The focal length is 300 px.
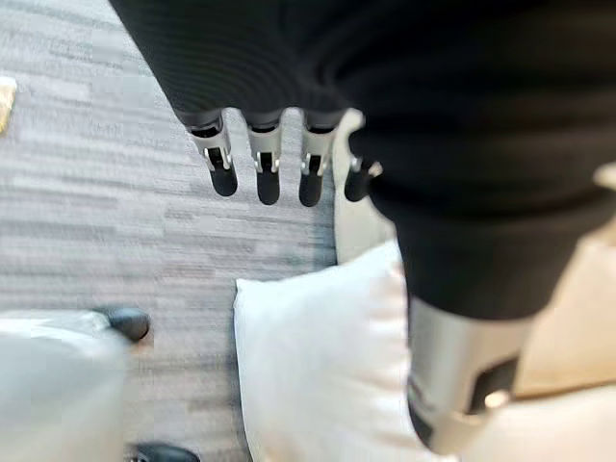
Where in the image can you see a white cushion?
(327,366)

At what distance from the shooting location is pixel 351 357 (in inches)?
13.86

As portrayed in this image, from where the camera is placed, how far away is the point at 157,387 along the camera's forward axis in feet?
1.73

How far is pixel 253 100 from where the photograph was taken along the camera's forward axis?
0.09 metres

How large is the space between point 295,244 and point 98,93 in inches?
18.92

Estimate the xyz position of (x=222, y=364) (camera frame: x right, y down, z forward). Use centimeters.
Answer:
(-17.5, 22.1, 57.5)

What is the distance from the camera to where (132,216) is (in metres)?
0.56

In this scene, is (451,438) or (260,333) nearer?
(451,438)

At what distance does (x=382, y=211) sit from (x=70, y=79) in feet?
2.48

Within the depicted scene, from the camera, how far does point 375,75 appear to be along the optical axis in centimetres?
5.3

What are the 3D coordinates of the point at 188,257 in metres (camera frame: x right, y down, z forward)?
(-0.246, 0.018, 0.587)

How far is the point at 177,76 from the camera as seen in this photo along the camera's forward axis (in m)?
0.08

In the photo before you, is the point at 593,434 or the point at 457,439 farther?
the point at 593,434

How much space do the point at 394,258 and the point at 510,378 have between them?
0.917 feet

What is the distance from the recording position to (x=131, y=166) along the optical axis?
57.9 cm

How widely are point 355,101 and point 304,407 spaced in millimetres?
424

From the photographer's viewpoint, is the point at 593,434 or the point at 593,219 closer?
the point at 593,219

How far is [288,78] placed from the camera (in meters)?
0.07
